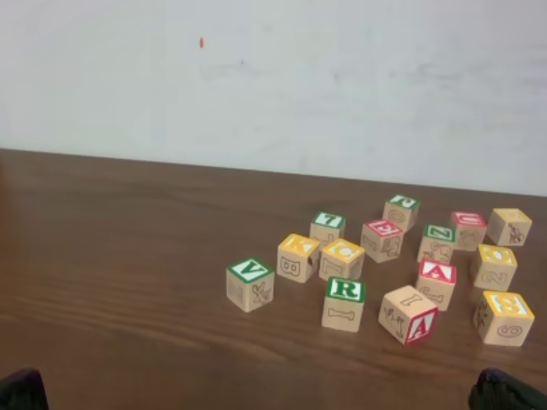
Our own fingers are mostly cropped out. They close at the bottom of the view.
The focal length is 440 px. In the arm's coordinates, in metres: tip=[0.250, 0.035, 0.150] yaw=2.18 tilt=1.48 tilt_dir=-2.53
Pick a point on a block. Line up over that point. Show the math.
Block: at (410, 314)
Where the gripper would land: below the picture
Error right in the picture ≈ 0.120 m
Error up in the picture ≈ 0.183 m
Picture right, in the arm's axes = (cos(yaw), sin(yaw)) = (cos(2.18), sin(2.18)) = (-0.572, 0.820)
Picture up, in the arm's axes = (-sin(yaw), cos(yaw)) = (-0.820, -0.572)
Move = error right × picture right + error up × picture up = 0.120 × (-0.572, 0.820) + 0.183 × (-0.820, -0.572) = (-0.219, -0.006) m
Target = tip + move = (0.250, 0.035) + (-0.219, -0.006) = (0.031, 0.029) m
Distance to move = √((-0.219)² + (-0.006)²) = 0.219 m
Lined up already (within 0.02 m)? 0.219 ≥ 0.02, so no
